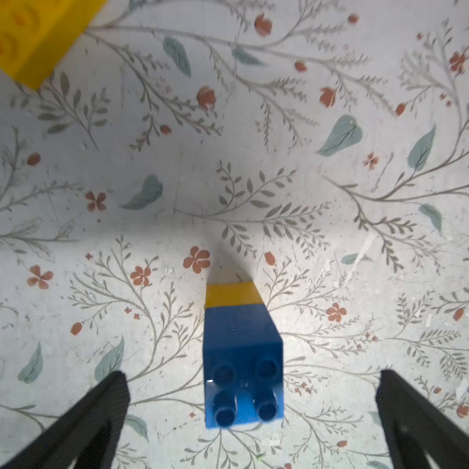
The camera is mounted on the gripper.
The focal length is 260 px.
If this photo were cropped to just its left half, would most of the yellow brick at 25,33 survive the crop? yes
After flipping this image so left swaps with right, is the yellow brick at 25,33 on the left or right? right
